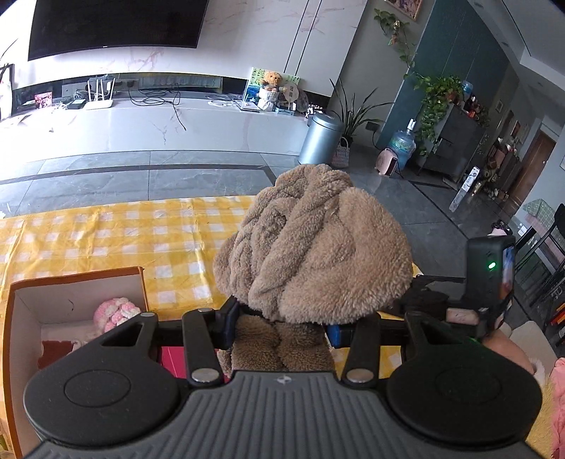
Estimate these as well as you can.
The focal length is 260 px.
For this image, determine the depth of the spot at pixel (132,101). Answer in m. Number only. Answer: 1.31
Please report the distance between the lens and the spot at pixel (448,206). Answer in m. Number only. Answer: 2.34
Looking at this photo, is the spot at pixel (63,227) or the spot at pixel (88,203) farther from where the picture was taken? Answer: spot at pixel (88,203)
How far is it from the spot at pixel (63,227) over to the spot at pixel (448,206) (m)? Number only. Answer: 2.93
